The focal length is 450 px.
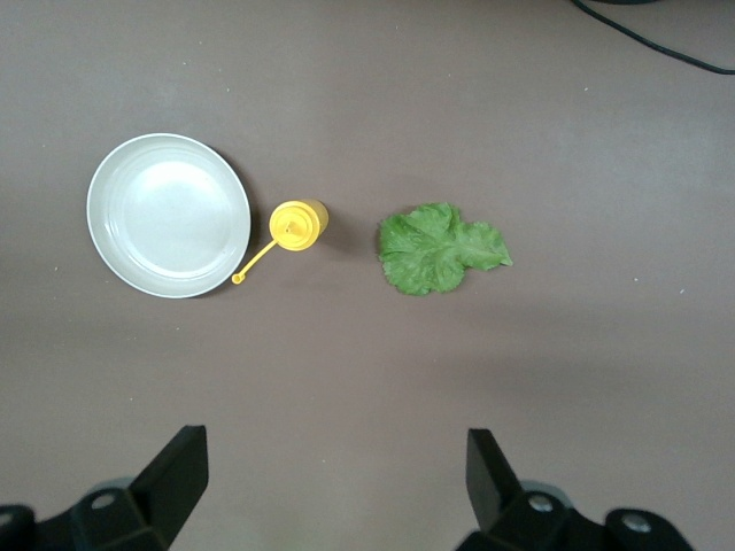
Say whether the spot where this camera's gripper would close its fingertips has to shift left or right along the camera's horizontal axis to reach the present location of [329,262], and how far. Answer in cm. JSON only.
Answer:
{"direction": "left", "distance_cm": 4.2}

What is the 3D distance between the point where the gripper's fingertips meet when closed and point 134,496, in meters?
0.07

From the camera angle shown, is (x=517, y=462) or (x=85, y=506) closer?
(x=85, y=506)

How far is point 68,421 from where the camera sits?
61.3 cm

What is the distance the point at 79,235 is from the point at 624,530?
25.40 inches

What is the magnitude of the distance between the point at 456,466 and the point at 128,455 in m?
0.46

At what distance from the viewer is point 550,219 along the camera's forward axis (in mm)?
560

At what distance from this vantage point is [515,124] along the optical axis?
21.22 inches

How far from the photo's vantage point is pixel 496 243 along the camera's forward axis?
55.9 centimetres

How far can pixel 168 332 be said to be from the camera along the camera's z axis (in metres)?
0.59

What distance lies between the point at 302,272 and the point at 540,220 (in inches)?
12.18

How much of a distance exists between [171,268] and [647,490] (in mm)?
728

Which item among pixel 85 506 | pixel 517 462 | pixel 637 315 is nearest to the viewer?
pixel 85 506

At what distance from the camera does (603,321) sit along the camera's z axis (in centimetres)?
58.5

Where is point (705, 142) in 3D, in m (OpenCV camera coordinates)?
(0.414, -0.166, 0.543)

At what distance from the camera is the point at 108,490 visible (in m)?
0.11

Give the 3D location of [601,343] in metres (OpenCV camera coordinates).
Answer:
(0.309, 0.089, 0.591)

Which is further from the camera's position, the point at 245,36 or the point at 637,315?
the point at 637,315

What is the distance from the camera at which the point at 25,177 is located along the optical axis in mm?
552

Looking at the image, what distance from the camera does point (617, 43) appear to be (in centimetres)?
52.2

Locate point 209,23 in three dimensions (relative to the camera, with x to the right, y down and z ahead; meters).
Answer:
(-0.189, -0.299, 0.518)

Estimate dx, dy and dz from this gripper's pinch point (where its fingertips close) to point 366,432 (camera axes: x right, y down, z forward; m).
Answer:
(0.006, 0.155, 0.452)

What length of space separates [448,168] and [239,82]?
27.3 cm

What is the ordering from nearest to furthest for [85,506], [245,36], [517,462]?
[85,506]
[245,36]
[517,462]

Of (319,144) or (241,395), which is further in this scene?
(241,395)

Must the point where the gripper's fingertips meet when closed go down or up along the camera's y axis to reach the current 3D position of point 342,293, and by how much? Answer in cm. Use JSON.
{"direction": "up", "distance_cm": 3.9}

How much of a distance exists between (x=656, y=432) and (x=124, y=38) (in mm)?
858
